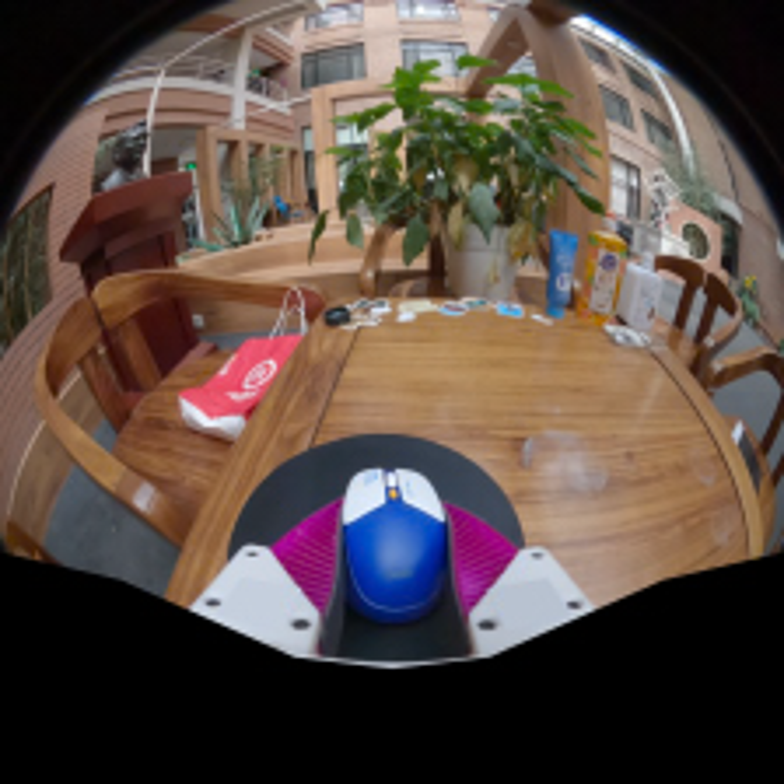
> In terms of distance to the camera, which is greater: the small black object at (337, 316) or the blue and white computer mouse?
the small black object
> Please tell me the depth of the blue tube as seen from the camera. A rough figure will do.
0.41 m
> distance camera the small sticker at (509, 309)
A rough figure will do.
0.51 m
